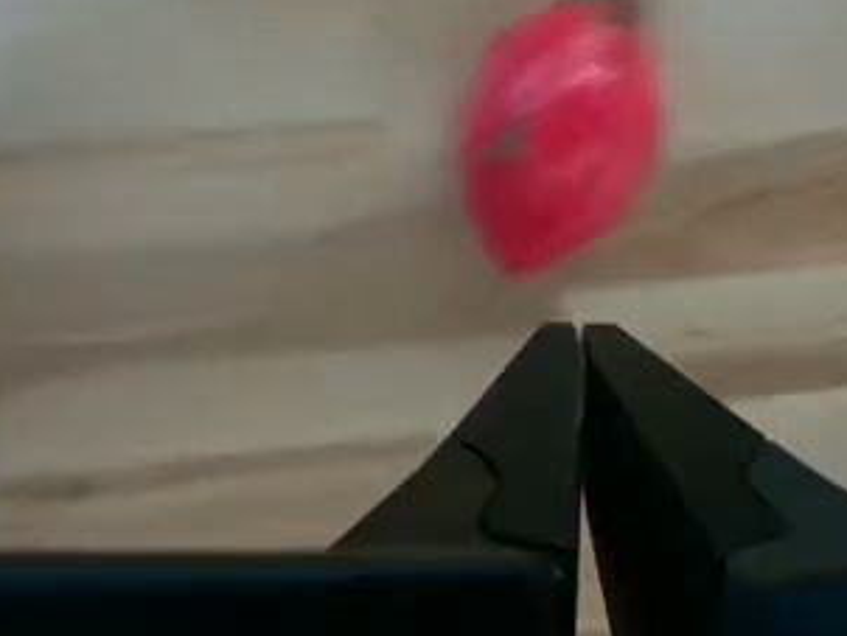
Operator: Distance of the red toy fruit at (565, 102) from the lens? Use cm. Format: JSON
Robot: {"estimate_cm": 20.6}
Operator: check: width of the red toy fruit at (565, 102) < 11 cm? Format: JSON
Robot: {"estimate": true}
